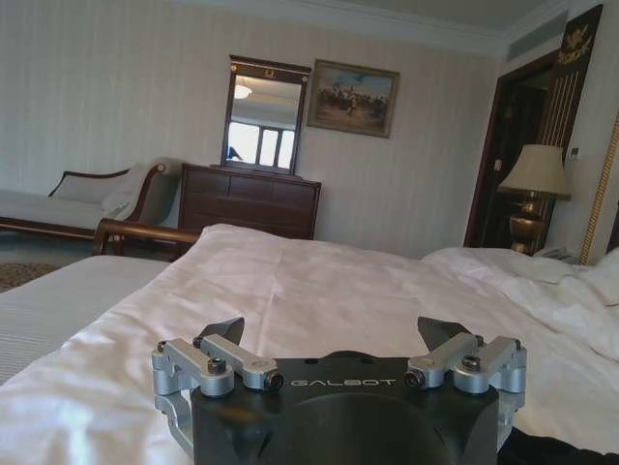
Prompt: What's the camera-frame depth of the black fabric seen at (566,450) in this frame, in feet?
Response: approximately 1.4 ft

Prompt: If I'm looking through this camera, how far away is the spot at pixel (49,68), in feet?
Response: approximately 11.0 ft

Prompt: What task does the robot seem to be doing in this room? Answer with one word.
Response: Bedmaking

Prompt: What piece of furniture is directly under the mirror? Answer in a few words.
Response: A dark wooden dresser

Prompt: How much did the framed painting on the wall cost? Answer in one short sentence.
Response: I can't tell the painting's price from the photo.

